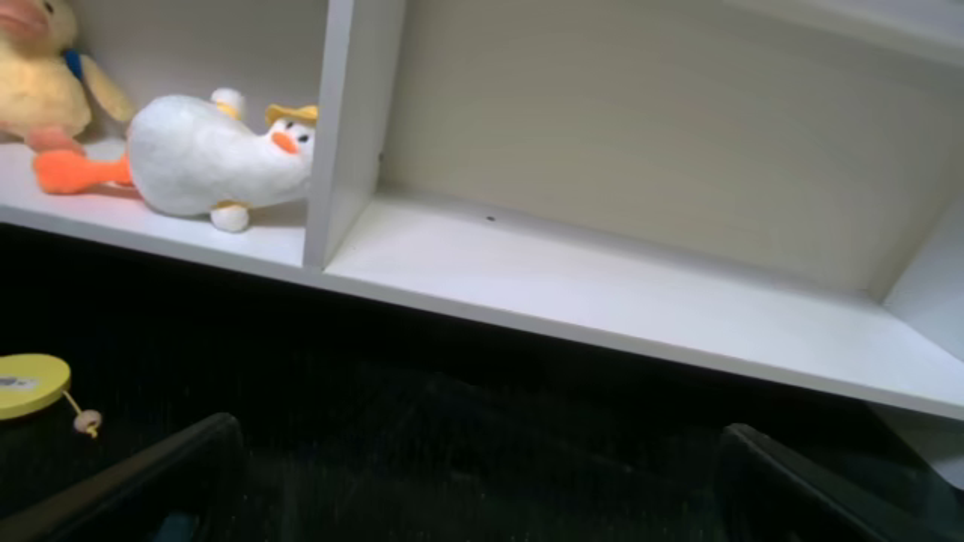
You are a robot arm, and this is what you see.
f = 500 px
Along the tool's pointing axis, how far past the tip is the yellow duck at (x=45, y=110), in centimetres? 29.2
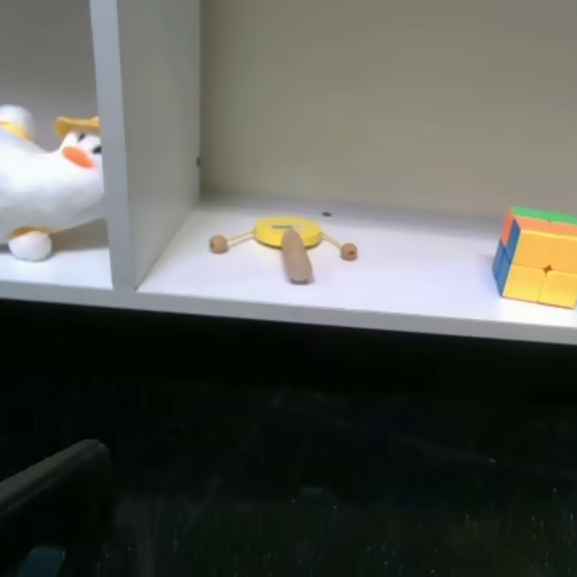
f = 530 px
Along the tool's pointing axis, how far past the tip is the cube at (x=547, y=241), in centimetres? 22.7
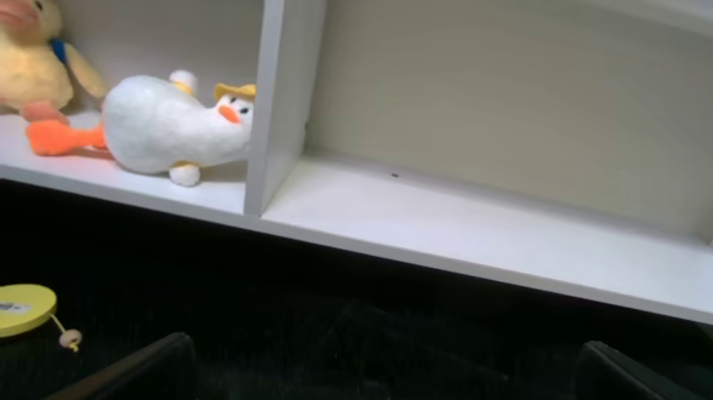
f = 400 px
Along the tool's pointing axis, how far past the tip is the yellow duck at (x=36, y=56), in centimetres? 30.4
